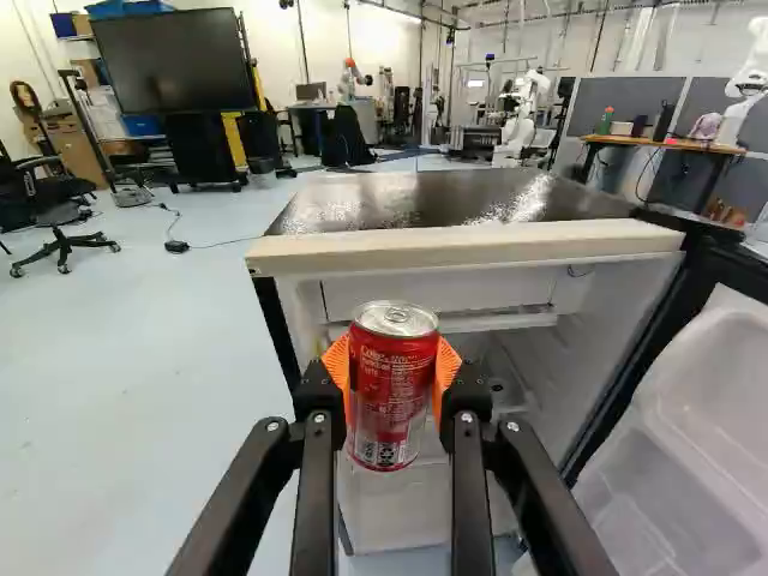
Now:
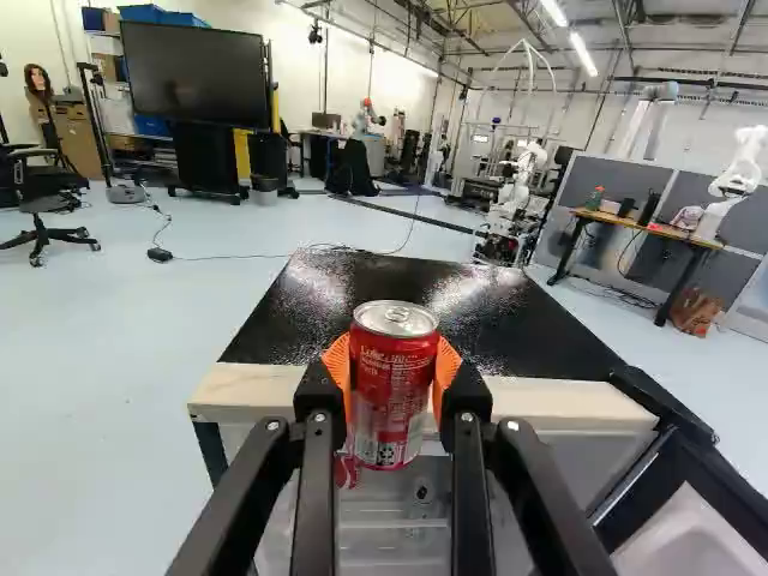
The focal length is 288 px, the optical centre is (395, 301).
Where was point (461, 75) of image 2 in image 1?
[445, 16]
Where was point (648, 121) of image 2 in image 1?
[654, 32]
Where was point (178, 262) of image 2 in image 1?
[195, 250]
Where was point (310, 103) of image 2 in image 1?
[292, 75]
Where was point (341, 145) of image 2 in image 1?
[330, 115]
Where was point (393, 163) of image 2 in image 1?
[386, 126]
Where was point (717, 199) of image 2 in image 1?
[735, 100]
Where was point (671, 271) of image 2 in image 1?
[692, 188]
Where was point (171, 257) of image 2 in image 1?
[187, 247]
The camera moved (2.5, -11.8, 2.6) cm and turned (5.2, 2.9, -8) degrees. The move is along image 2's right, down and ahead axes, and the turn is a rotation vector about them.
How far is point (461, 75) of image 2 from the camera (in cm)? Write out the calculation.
Match in image 1: (445, 16)
Lens distortion: small
Corrected for the turn = (445, 16) rotated by (-5.2, -2.9, 8) degrees = (461, 74)
Parallax in y = 74 - 75 = -1 px, too small to triangulate
Depth: about 711.7 cm
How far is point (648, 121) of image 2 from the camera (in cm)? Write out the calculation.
Match in image 1: (654, 32)
Lens distortion: too large to triangulate
Depth: about 274.4 cm
